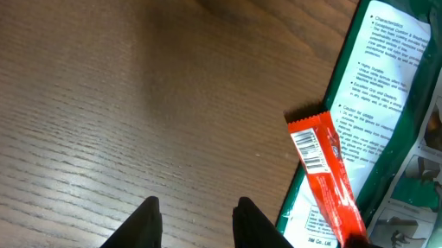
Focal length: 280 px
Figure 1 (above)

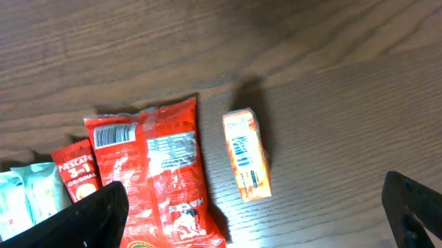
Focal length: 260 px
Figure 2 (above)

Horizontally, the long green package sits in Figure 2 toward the left.
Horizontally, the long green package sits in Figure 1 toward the right.
